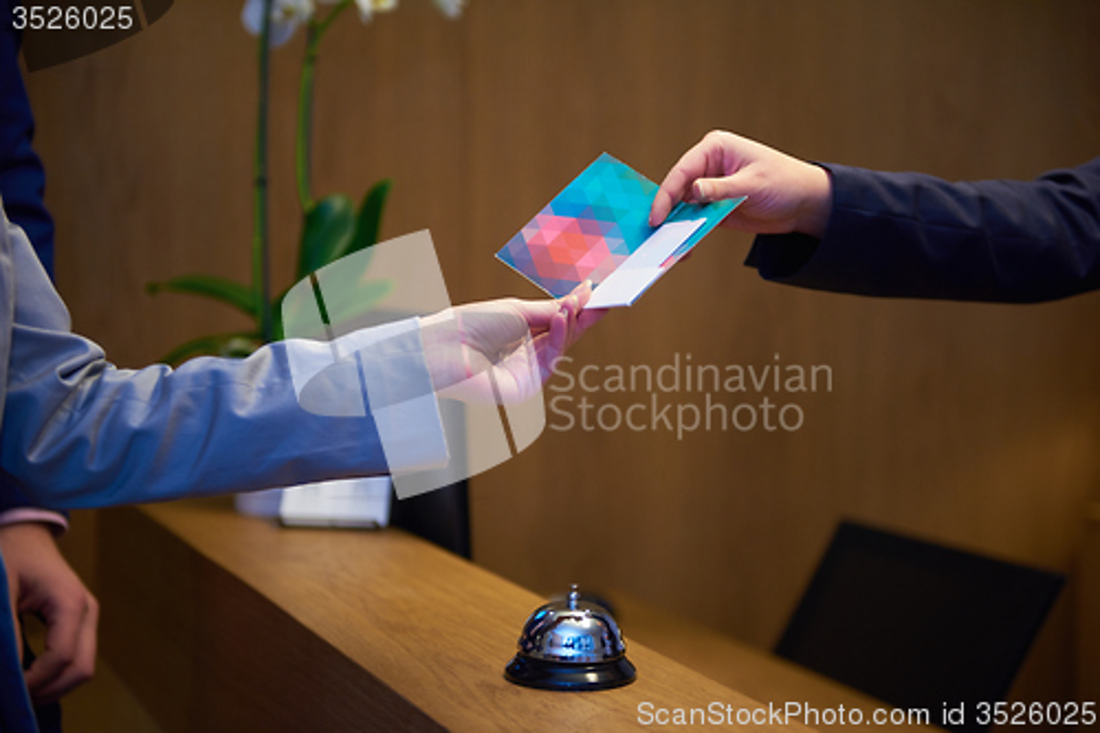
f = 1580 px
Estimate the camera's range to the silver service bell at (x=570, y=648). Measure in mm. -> 997 millimeters
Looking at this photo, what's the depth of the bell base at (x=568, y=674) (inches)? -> 39.1 inches
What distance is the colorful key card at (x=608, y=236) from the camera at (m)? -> 1.142 meters
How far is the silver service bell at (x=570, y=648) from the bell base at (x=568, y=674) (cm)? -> 1.6 centimeters
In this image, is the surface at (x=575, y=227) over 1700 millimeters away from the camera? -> no
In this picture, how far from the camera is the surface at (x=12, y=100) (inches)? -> 47.2 inches
